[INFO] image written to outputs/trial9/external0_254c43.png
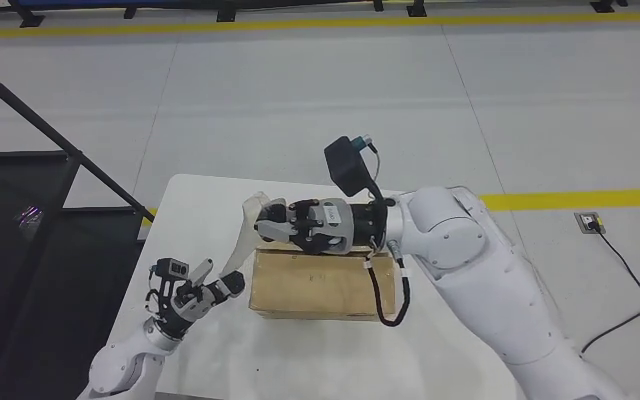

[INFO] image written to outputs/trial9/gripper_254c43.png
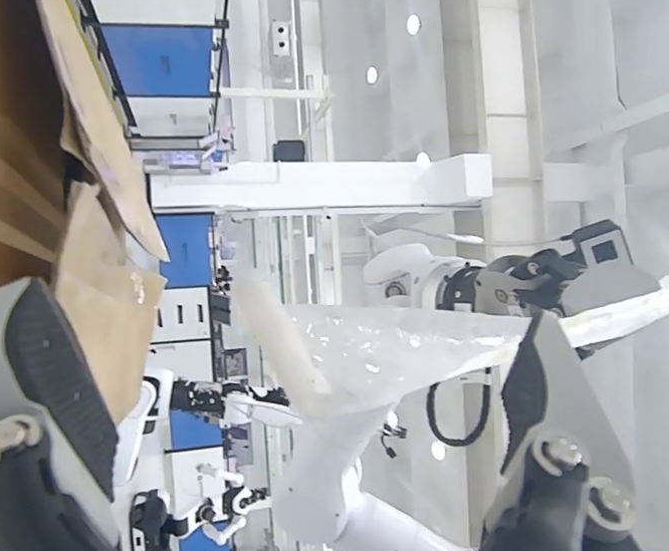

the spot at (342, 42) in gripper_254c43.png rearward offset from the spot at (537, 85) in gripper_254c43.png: 4.2 feet
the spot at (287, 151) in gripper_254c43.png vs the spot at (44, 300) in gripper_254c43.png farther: The spot at (287, 151) in gripper_254c43.png
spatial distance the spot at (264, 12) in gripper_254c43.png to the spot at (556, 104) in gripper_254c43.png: 12.2 feet
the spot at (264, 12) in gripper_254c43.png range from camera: 20.3 feet
